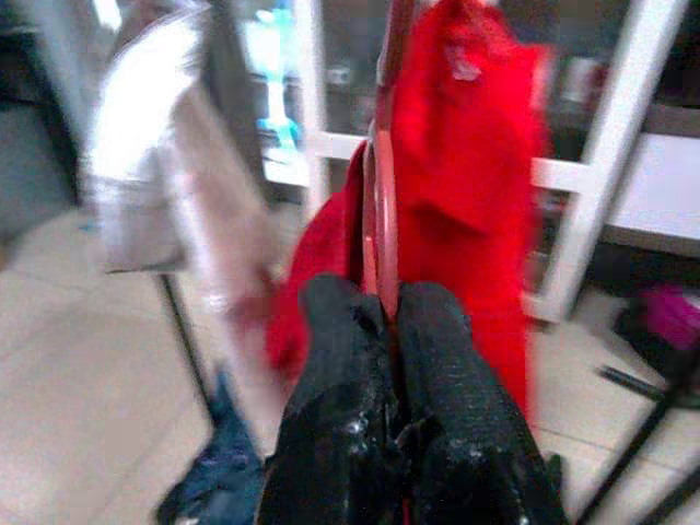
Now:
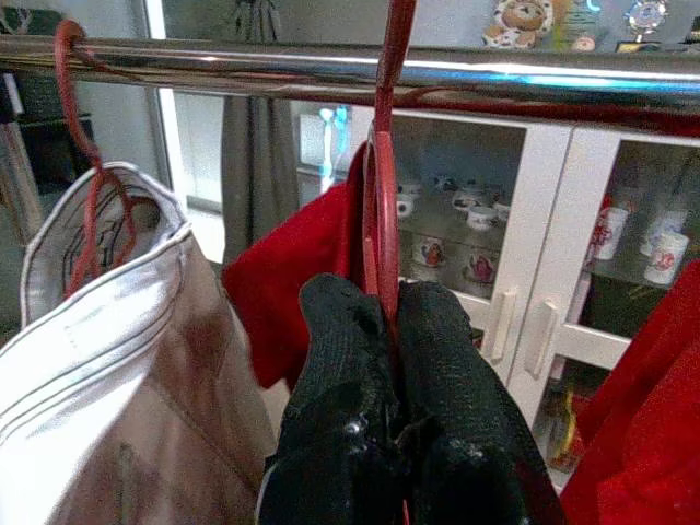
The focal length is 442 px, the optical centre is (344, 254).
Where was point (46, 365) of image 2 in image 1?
[155, 68]
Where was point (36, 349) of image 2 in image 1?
[149, 62]
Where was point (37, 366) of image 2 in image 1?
[152, 69]
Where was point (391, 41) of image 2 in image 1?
on the gripper
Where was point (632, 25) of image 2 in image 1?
out of view
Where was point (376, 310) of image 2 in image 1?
on the gripper
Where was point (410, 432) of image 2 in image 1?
on the gripper
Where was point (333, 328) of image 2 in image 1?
on the gripper
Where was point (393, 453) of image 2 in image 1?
on the gripper
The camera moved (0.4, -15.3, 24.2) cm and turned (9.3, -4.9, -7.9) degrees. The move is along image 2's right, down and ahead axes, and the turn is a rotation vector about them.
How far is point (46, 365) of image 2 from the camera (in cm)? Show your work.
Same point in image 1: (155, 68)
Lens distortion: small
Corrected for the turn = (155, 68) rotated by (-9.3, 4.9, 7.9) degrees = (227, 132)
Parallax in y = 132 - 365 = -233 px
Pixels from centre = 132 - 254 = -122 px
Depth = (focal length · move down - pixels from centre · move ahead) / parallax = (442 · (-15.3) - (-122) · 24.2) / (-233) = (-6762.6 - (-2952.4)) / (-233) = -3810.2 / (-233) = 16.4 cm
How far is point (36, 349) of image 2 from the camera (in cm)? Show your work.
Same point in image 1: (149, 62)
Lens distortion: small
Corrected for the turn = (149, 62) rotated by (-9.3, 4.9, 7.9) degrees = (223, 127)
Parallax in y = 127 - 349 = -222 px
Pixels from centre = 127 - 254 = -127 px
Depth = (focal length · move down - pixels from centre · move ahead) / parallax = (442 · (-15.3) - (-127) · 24.2) / (-222) = (-6762.6 - (-3073.4)) / (-222) = -3689.2 / (-222) = 16.6 cm
